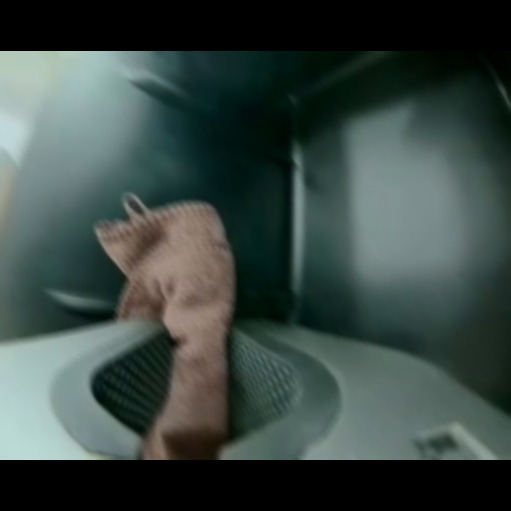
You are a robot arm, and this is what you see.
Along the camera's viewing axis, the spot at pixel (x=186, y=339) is 10 centimeters out.
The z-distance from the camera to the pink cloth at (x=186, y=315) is 10 centimeters.
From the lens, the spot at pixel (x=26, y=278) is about 10 centimeters away.
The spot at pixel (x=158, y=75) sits 14 centimeters from the camera.
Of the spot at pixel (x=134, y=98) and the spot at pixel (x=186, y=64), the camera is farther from the spot at pixel (x=186, y=64).
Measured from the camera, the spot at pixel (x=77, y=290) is 12 centimeters away.
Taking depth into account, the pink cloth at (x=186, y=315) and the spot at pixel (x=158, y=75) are 21 centimeters apart.
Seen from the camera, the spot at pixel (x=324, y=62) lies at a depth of 23 centimeters.
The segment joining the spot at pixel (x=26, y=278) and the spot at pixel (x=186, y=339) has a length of 12 centimeters.
